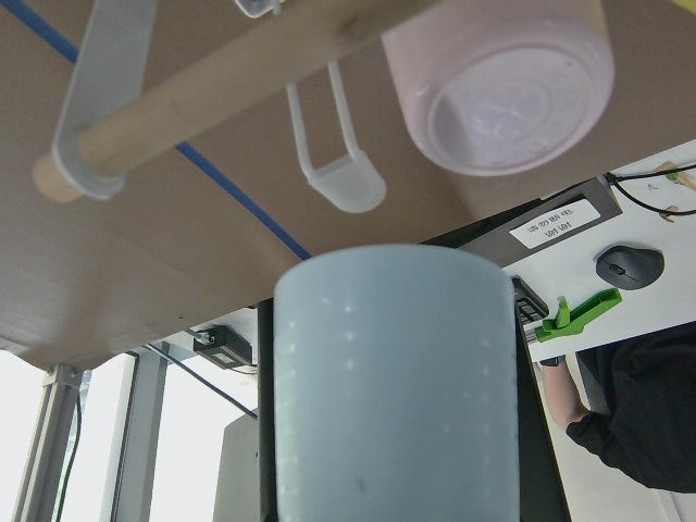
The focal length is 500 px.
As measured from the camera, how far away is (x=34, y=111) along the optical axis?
1.028 feet

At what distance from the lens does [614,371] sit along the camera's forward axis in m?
1.12

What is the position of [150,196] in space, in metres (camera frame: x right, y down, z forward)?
(-0.153, -0.048, 0.386)

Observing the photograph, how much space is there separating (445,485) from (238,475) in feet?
2.22

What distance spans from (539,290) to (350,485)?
0.75 metres

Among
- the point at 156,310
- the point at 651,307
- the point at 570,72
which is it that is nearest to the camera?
the point at 570,72

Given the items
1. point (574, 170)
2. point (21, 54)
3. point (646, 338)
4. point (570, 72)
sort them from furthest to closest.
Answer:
point (646, 338) > point (574, 170) > point (21, 54) > point (570, 72)

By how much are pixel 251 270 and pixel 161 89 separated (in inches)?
14.82

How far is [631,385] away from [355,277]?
1192 millimetres

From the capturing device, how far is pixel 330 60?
0.10 metres

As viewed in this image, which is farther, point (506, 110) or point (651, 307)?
point (651, 307)

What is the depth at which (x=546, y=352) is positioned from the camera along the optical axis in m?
1.00

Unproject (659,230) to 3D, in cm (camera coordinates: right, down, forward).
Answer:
(41.4, -3.9, 66.9)

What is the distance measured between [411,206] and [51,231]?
0.30m

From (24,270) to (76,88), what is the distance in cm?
39.4

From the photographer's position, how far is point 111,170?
0.404 ft

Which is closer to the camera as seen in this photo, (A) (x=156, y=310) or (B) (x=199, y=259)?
(B) (x=199, y=259)

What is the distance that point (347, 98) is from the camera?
1.067 feet

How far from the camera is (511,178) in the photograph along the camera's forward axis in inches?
15.86

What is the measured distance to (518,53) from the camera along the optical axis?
124mm

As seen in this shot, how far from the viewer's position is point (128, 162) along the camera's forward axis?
0.12 metres

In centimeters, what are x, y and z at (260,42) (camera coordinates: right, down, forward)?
(-1.8, -4.4, 10.2)

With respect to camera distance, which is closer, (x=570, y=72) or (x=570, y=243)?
(x=570, y=72)
